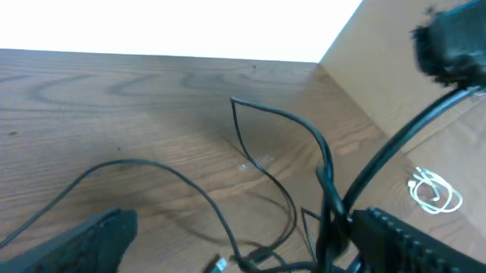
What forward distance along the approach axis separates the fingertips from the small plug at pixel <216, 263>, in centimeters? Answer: 13.5cm
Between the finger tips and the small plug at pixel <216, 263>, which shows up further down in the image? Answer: The small plug at pixel <216, 263>
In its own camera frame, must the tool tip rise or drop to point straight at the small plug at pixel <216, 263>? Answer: Down
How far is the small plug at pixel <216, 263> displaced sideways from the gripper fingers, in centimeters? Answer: 3.5cm to the left
